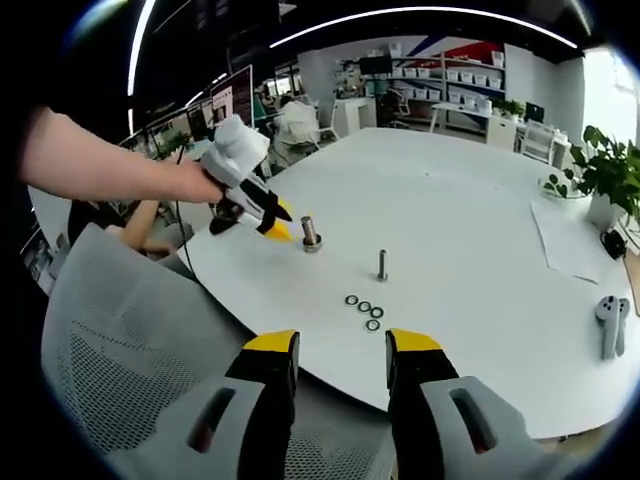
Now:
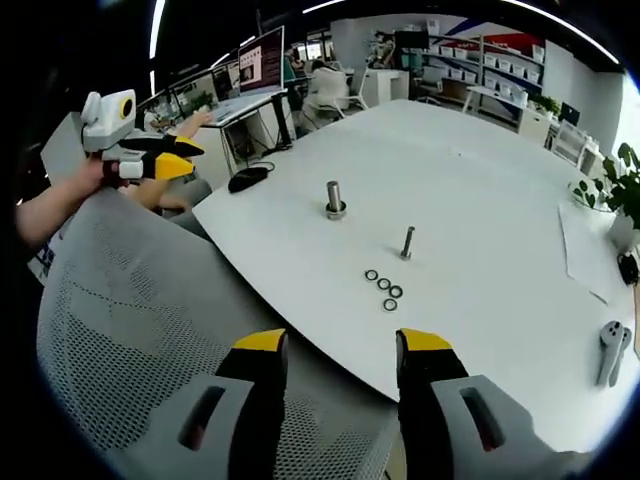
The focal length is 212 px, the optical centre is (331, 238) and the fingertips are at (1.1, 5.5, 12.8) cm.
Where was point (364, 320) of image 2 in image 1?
[351, 342]
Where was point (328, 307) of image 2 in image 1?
[314, 334]
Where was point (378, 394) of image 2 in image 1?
[373, 409]
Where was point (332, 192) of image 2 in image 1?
[307, 227]
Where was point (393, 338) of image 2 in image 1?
[382, 346]
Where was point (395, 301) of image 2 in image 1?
[377, 321]
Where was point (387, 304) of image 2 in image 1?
[370, 325]
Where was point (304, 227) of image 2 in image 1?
[283, 262]
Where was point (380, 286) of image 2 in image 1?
[361, 309]
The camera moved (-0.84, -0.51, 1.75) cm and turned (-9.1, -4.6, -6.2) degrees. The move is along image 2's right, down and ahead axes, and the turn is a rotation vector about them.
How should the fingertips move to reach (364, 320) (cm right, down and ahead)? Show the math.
Match in image 1: (351, 342)
Lens distortion: too large to triangulate
Depth ≈ 24.7 cm
Right of the camera ≈ 4.2 cm
Down from the camera ≈ 10.2 cm
From the fingertips = (right, down, depth) - fingertips = (4.2, 10.2, 24.7) - (1.1, 5.5, 12.8) = (3.1, 4.7, 11.9) cm
Is that point where the fingertips would close? no
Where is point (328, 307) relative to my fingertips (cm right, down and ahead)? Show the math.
Match in image 1: (314, 334)
Lens distortion: too large to triangulate
Depth ≈ 26.6 cm
Right of the camera ≈ -0.3 cm
Down from the camera ≈ 9.0 cm
From the fingertips = (right, down, depth) - fingertips = (-0.3, 9.0, 26.6) - (1.1, 5.5, 12.8) = (-1.4, 3.5, 13.8) cm
Is that point where the fingertips would close? no
